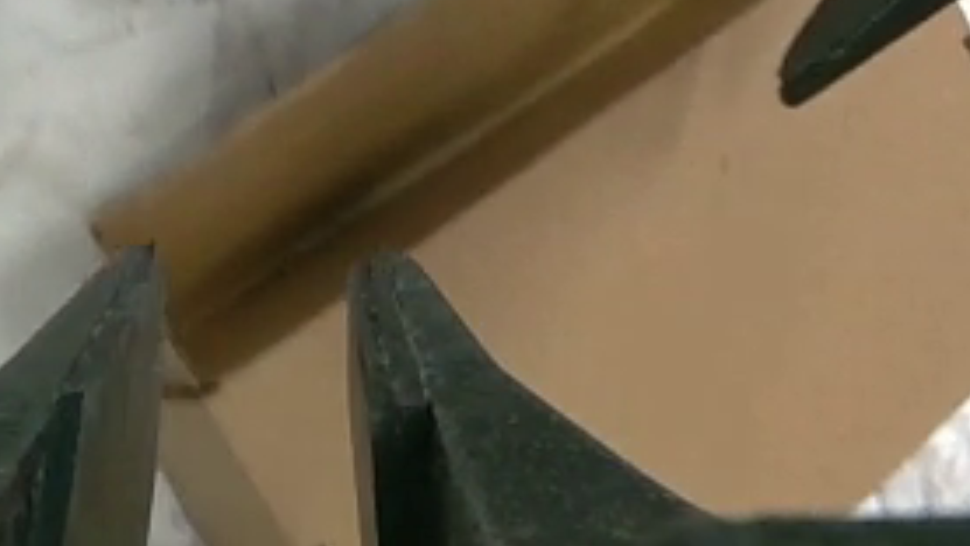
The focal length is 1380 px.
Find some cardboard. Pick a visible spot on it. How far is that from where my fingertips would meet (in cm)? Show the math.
Where the fingertips would meet: pixel (255, 281), depth ≈ 14.9 cm
Cardboard: pixel (751, 288), depth ≈ 25.5 cm
Ahead = object depth − fingertip depth = 25.5 − 14.9 = 10.6 cm
Right of the fingertips ≈ 8.7 cm
Down from the fingertips ≈ 1.5 cm
Total distance = √(ahead² + right² + down²) = √(10.6² + 8.7² + 1.5²) = 13.8 cm
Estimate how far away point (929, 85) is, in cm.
27.9
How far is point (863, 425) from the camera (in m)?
0.26
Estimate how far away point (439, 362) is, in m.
0.11
